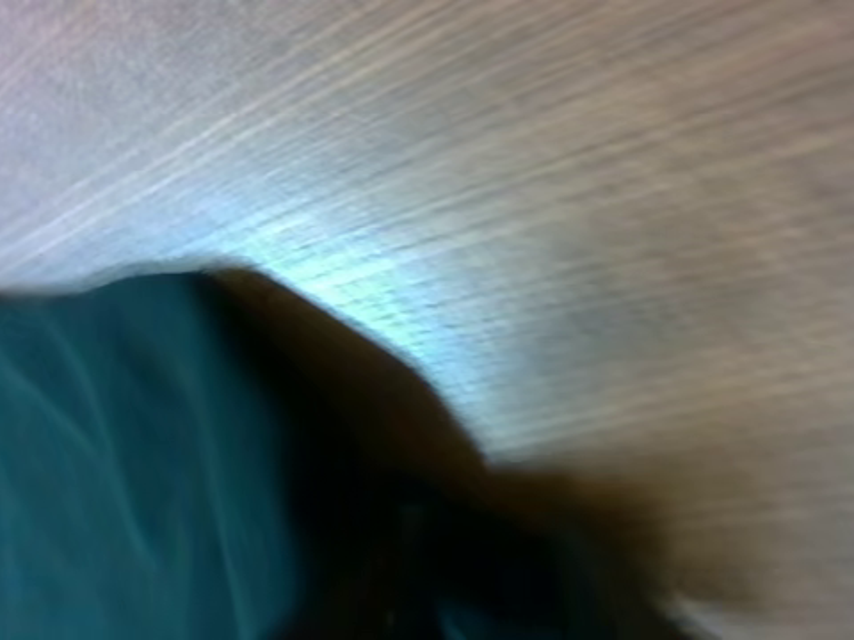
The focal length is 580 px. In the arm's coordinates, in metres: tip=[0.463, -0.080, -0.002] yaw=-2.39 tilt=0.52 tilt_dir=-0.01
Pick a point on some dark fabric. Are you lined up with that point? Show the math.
Dark fabric: at (161, 505)
Where the gripper would land: (509, 507)
Offset right in the picture ~ -0.088 m
Offset up in the picture ~ -0.014 m
Picture right, in the arm's axes = (cos(yaw), sin(yaw)) = (cos(-2.39), sin(-2.39)) = (-0.731, -0.683)
Picture up, in the arm's axes = (-sin(yaw), cos(yaw)) = (0.683, -0.731)
Move = offset right * picture right + offset up * picture up = -0.088 * (-0.731, -0.683) + (-0.014) * (0.683, -0.731) = (0.055, 0.070) m
Target = tip + move = (0.463, -0.080) + (0.055, 0.070) = (0.518, -0.010) m
Length of the move = sqrt(0.055**2 + 0.070**2) = 0.089 m
Lined up (within 0.02 m)? 0.089 >= 0.02, so no
